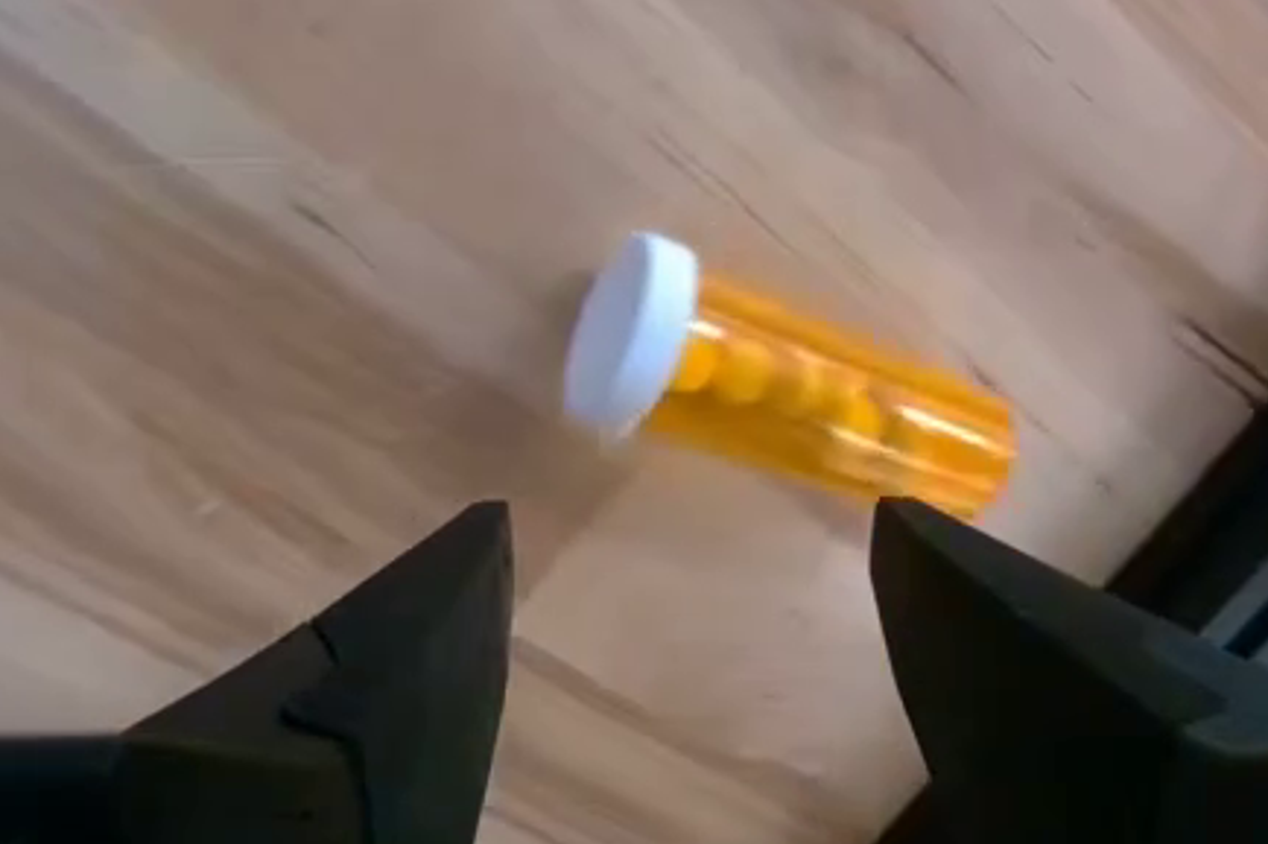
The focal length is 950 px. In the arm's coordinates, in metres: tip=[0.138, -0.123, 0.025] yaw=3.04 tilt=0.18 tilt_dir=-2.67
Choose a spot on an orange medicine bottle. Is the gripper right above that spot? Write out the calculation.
Orange medicine bottle: pixel (816, 410)
Where the gripper would land: (666, 457)
Gap right in the picture ≈ 0.020 m
Gap up in the picture ≈ 0.007 m
Picture right, in the arm's axes = (cos(yaw), sin(yaw)) = (cos(3.04), sin(3.04)) = (-0.995, 0.101)
Picture up, in the arm's axes = (-sin(yaw), cos(yaw)) = (-0.101, -0.995)
Move = gap right · picture right + gap up · picture up = 0.020 · (-0.995, 0.101) + 0.007 · (-0.101, -0.995) = (-0.021, -0.005) m
Target = tip + move = (0.138, -0.123) + (-0.021, -0.005) = (0.117, -0.128) m
Distance to move = √((-0.021)² + (-0.005)²) = 0.022 m
Lined up (within 0.02 m)? 0.022 ≥ 0.02, so no
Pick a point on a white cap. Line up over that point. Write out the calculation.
White cap: pixel (629, 328)
Where the gripper would land: (666, 457)
Gap right in the picture ≈ -0.007 m
Gap up in the picture ≈ 0.020 m
Picture right, in the arm's axes = (cos(yaw), sin(yaw)) = (cos(3.04), sin(3.04)) = (-0.995, 0.101)
Picture up, in the arm's axes = (-sin(yaw), cos(yaw)) = (-0.101, -0.995)
Move = gap right · picture right + gap up · picture up = -0.007 · (-0.995, 0.101) + 0.020 · (-0.101, -0.995) = (0.005, -0.021) m
Target = tip + move = (0.138, -0.123) + (0.005, -0.021) = (0.143, -0.144) m
Distance to move = √(0.005² + (-0.021)²) = 0.022 m
Lined up to begin with (within 0.02 m)? 0.022 ≥ 0.02, so no
